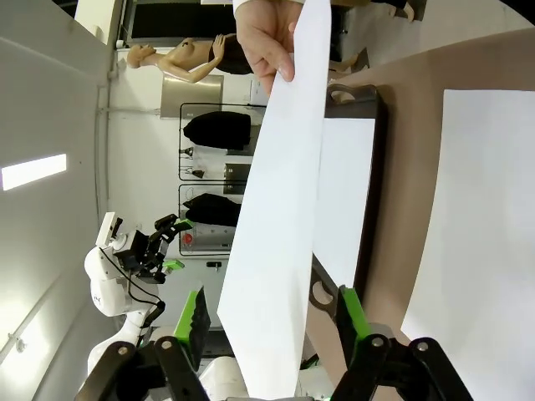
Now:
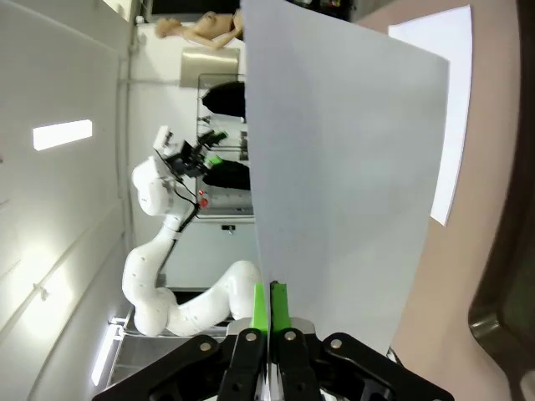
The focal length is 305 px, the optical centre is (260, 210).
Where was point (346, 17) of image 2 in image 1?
[336, 42]
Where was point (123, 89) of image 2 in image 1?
[102, 118]
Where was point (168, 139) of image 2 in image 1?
[116, 231]
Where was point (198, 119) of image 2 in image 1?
[180, 151]
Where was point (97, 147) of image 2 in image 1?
[73, 181]
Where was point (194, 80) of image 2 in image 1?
[176, 110]
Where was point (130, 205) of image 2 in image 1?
hidden
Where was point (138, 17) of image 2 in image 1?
[118, 42]
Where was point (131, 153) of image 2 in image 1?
[111, 186]
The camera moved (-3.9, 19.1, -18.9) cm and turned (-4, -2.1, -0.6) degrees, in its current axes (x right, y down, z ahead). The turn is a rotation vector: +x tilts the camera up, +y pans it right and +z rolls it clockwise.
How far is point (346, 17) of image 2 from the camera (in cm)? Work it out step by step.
Match in image 1: (336, 42)
Lens distortion: too large to triangulate
Depth by eye ≈ 211.6 cm
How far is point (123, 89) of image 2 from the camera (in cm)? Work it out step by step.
Match in image 1: (102, 118)
Lens distortion: too large to triangulate
Depth by eye ≈ 357.8 cm
